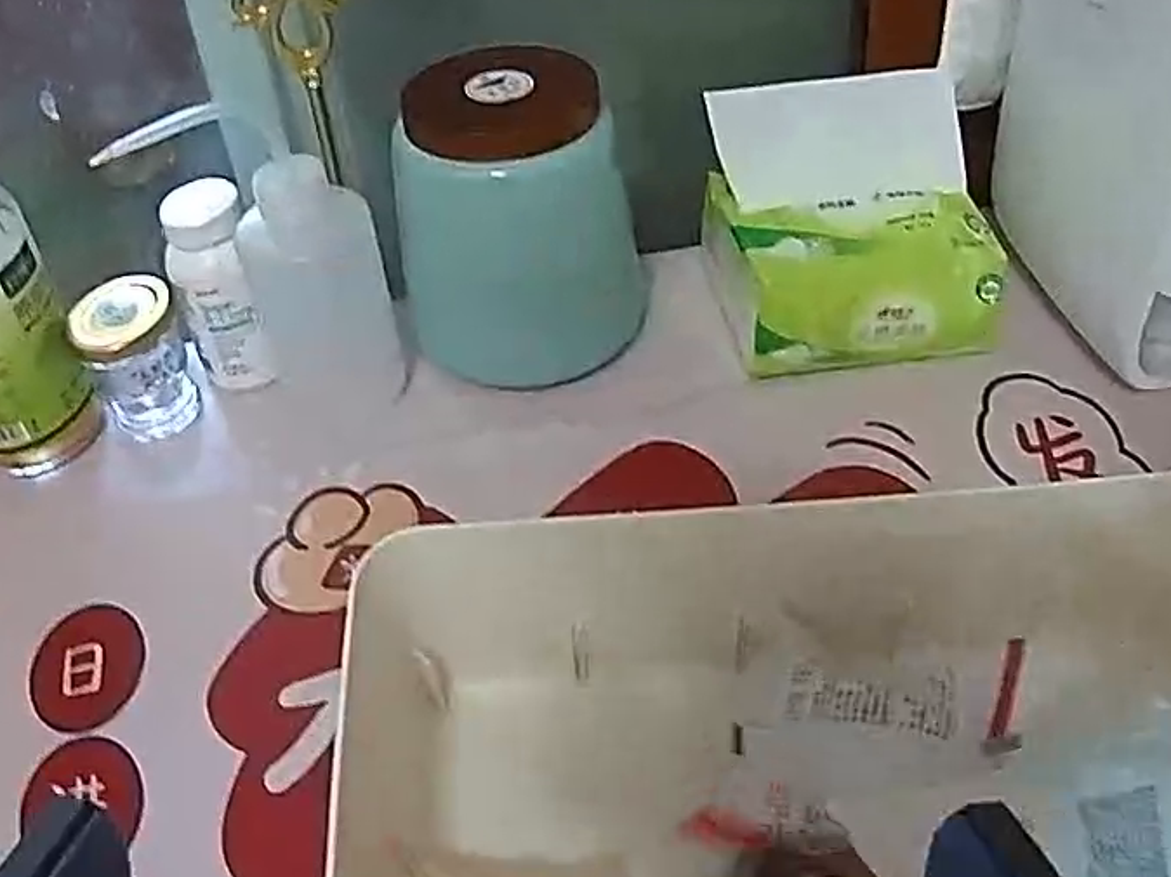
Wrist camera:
(1) I need the width of the teal canister. I need it in cm. Roughly is fine. Digits only.
Solution: 10
(2) Tell me the actual length of the teal canister. I need it in cm. Roughly is fine. Digits only.
Solution: 15
(3) Checking: how far is the teal canister near (x=525, y=283) from the white divided bin near (x=535, y=676) in cm? Roughly is fine. Digits only.
Solution: 17
